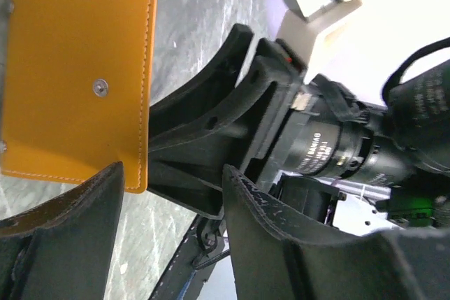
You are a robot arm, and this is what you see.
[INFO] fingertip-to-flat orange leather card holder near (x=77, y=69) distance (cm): 7.1
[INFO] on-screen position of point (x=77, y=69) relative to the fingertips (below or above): above
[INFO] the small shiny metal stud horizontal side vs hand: left
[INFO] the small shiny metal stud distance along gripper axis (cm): 3.4
